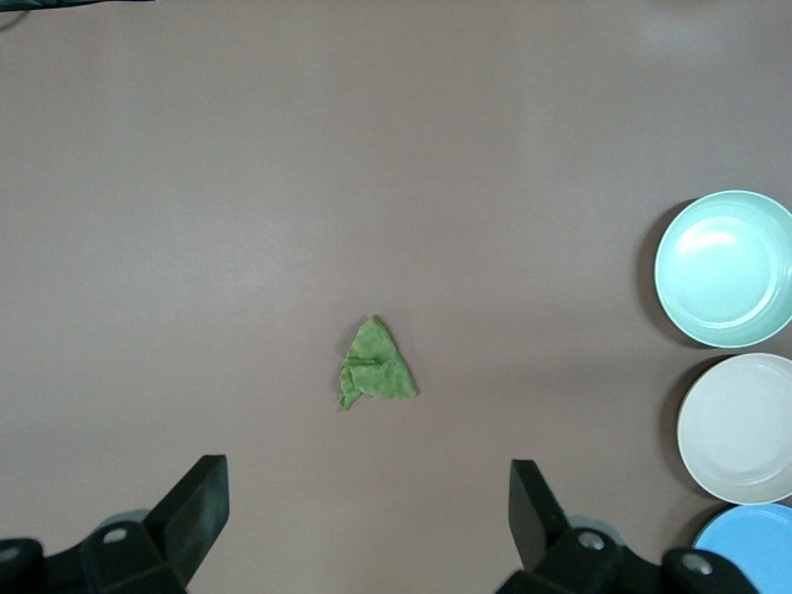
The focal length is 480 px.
Is the green wrinkly lettuce near [374, 364] less than 80 centimeters from where the fingers end? yes
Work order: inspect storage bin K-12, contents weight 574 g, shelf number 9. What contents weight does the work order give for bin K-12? The work order gives a contents weight of 574 g.
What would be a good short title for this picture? Robot gripper above a tabletop
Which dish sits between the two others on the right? The white one
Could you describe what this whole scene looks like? A crumpled green, leaf-like item lies near the middle of a plain greyish-beige surface. Several round dishes in different colours are lined up along the right side, partly cut off by the edge. Two dark mechanical gripper parts reach in from the bottom.
